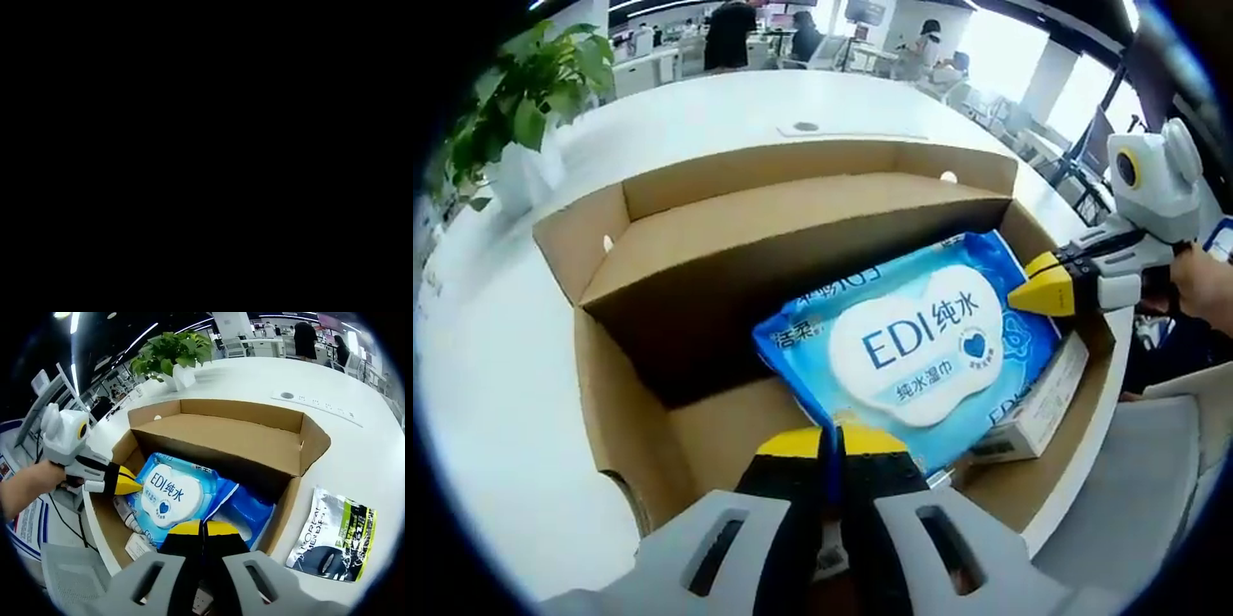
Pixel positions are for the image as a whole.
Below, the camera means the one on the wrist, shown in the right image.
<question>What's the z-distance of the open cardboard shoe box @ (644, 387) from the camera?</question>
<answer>10.8 cm</answer>
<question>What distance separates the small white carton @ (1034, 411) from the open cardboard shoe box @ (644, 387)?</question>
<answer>20.7 cm</answer>
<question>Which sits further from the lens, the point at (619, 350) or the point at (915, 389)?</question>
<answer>the point at (915, 389)</answer>
